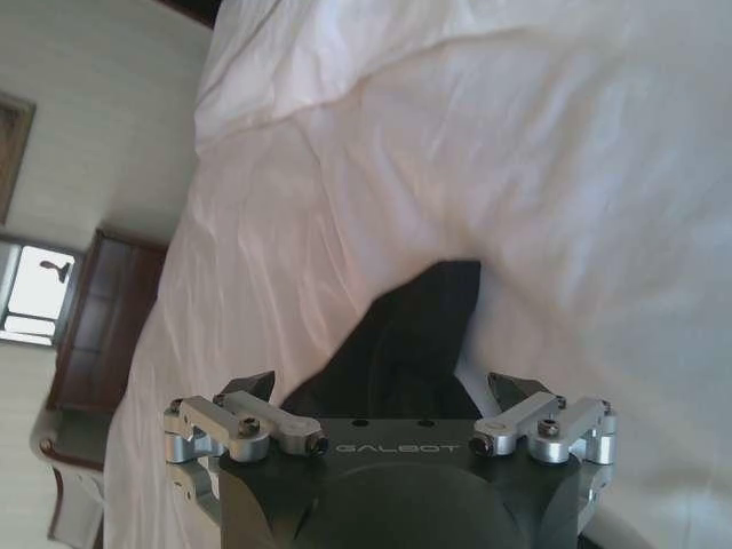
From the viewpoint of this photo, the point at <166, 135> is 313.7 centimeters away.
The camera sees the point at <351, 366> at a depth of 34.3 centimeters.
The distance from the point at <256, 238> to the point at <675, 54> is 54.4 centimeters.
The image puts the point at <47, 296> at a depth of 296.4 centimeters.
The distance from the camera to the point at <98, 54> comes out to 286.9 centimeters.
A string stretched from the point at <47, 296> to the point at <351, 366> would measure 334.9 centimeters.
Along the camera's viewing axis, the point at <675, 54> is 20.6 centimeters out.
